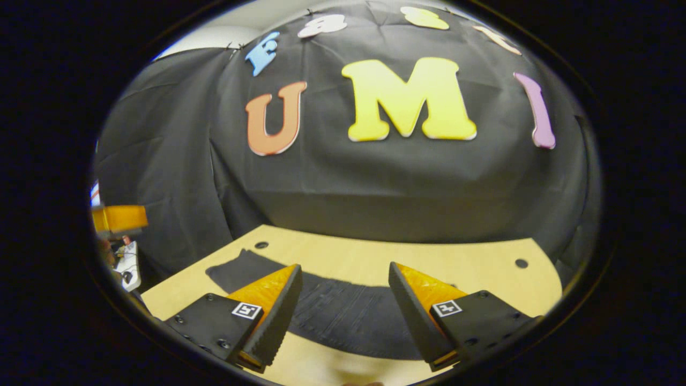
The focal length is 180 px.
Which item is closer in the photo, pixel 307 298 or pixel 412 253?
pixel 307 298

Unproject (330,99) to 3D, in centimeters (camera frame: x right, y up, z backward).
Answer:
(-4.7, 37.0, -49.7)

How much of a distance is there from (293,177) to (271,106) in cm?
36.6

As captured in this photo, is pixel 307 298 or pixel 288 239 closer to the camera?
pixel 307 298

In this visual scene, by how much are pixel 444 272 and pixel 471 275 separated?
0.09m

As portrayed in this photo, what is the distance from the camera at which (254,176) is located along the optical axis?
2.278ft

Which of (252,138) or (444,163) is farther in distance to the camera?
(252,138)

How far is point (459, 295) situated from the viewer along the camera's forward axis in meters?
0.08

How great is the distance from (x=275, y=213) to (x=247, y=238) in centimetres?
18.6

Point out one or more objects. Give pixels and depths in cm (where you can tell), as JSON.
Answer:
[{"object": "black cloth wall", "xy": [375, 193], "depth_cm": 53.0}, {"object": "table", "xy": [332, 370]}, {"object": "jeans", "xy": [343, 317], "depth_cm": 27.2}]

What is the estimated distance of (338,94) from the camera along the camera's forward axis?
1.592 ft

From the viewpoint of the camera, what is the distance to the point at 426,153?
437 mm

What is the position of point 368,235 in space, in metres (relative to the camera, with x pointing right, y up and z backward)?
(0.087, -0.157, -0.605)

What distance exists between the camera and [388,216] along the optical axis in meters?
0.55

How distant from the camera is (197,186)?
0.65 m

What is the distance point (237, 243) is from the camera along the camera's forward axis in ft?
1.99

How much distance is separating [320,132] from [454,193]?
19.09 inches

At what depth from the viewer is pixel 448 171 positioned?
42.9cm
